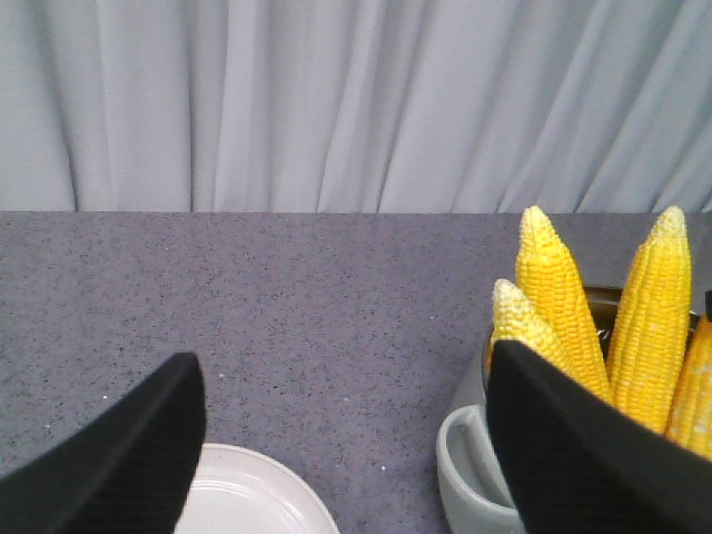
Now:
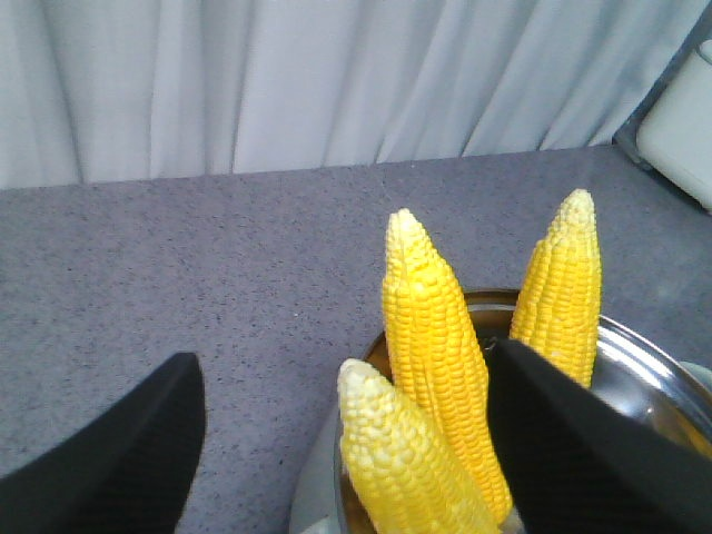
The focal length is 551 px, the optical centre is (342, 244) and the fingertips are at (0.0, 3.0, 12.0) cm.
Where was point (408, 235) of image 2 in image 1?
[538, 222]
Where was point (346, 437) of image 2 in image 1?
[497, 331]
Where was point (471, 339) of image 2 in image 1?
[583, 302]
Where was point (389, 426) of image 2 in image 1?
[527, 321]
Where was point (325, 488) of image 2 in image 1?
[475, 386]
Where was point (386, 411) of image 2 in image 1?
[525, 310]
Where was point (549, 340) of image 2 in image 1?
[647, 317]
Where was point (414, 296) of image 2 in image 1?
[541, 264]
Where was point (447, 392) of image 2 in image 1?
[565, 337]
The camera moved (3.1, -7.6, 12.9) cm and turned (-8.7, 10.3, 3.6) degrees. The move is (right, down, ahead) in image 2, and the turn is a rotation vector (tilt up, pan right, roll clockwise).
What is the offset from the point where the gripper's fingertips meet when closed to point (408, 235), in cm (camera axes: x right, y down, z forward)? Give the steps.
In image 1: (538, 222)
Lens distortion: small
With the camera's turn undone = (538, 222) rotated by (8.7, -10.3, -3.6) degrees = (430, 131)
Shift in y = 131 - 235 = -104 px
Pixels from centre = 131 - 244 = -113 px
Depth = (focal length * move down - pixels from centre * move ahead) / shift = (551 * (-7.6) - (-113) * 12.9) / (-104) = (-4187.6 - (-1457.7)) / (-104) = -2729.9 / (-104) = 26.2 cm
Right of the camera = (x - centre x) * depth / focal length = (408 - 342) * 26.2 / 551 = 3.1 cm
Down from the camera = (y - centre y) * depth / focal length = (235 - 244) * 26.2 / 551 = -0.4 cm
From the fingertips = (right, down, depth) - fingertips = (3.1, -0.4, 26.2) - (0.0, 3.0, 12.0) = (3.1, -3.4, 14.2) cm
Between the fingers? no
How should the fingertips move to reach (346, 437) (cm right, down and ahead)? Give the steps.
In image 1: (497, 331)
Lens distortion: small
With the camera's turn undone = (497, 331) rotated by (8.7, -10.3, -3.6) degrees = (395, 239)
Shift in y = 239 - 437 = -198 px
Pixels from centre = 239 - 244 = -5 px
Depth = (focal length * move down - pixels from centre * move ahead) / shift = (551 * (-7.6) - (-5) * 12.9) / (-198) = (-4187.6 - (-64.5)) / (-198) = -4123.1 / (-198) = 20.8 cm
Right of the camera = (x - centre x) * depth / focal length = (346 - 342) * 20.8 / 551 = 0.2 cm
Down from the camera = (y - centre y) * depth / focal length = (437 - 244) * 20.8 / 551 = 7.3 cm
From the fingertips = (right, down, depth) - fingertips = (0.2, 7.3, 20.8) - (0.0, 3.0, 12.0) = (0.2, 4.3, 8.8) cm
Between the fingers? no
